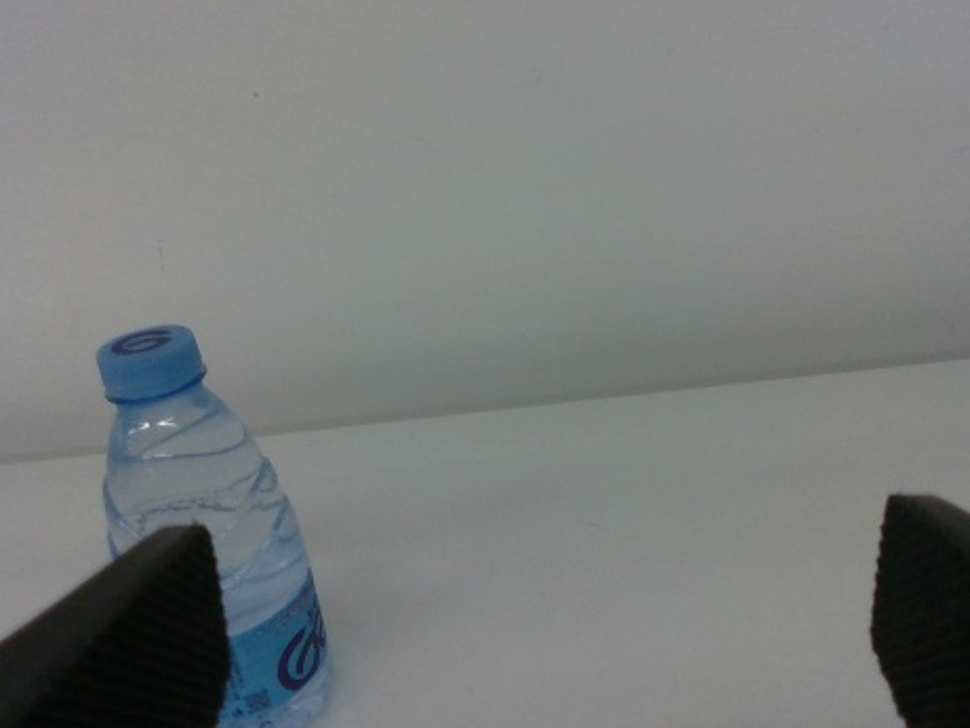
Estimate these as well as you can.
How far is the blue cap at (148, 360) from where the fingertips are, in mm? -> 246 mm
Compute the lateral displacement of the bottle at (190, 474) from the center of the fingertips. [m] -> 0.117 m to the left
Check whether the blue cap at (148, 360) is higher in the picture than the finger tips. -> yes
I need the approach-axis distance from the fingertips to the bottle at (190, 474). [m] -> 0.189 m
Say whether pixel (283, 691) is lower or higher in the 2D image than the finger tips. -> lower
